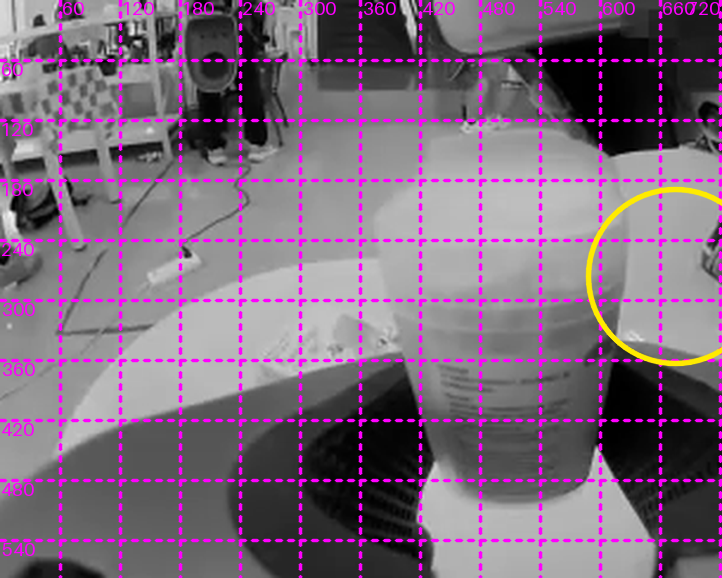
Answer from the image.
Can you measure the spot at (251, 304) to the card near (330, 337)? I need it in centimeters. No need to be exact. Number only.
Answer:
12
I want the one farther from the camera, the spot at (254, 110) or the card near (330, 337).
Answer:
spot at (254, 110)
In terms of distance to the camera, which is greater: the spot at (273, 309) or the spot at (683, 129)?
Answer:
spot at (273, 309)
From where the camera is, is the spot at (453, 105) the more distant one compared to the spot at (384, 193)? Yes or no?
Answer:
Yes
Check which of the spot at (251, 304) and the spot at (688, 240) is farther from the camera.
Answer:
spot at (688, 240)
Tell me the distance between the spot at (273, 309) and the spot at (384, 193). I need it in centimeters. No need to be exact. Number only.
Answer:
171
